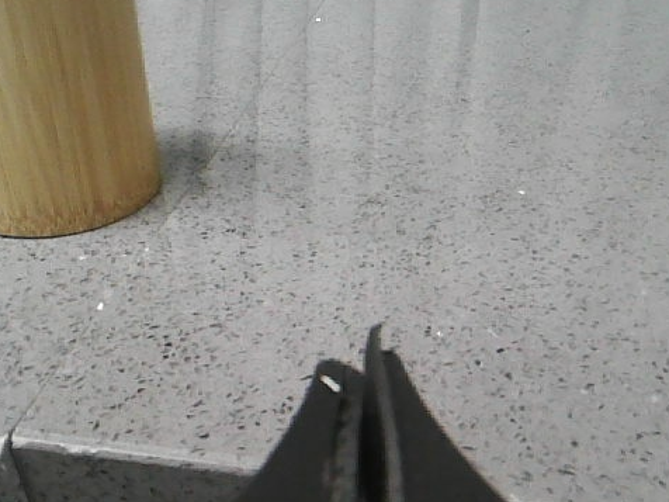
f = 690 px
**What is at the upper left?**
It is a light brown cylinder that looks like bamboo.

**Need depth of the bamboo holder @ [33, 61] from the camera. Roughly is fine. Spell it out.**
Twenty-four centimetres.

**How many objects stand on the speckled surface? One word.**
One

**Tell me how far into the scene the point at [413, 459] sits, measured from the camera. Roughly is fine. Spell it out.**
Eight centimetres.

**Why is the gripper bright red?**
It isn't red; it's dark grey or black.

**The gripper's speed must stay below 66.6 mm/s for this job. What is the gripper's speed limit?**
The gripper's speed limit is 66.6 mm/s.

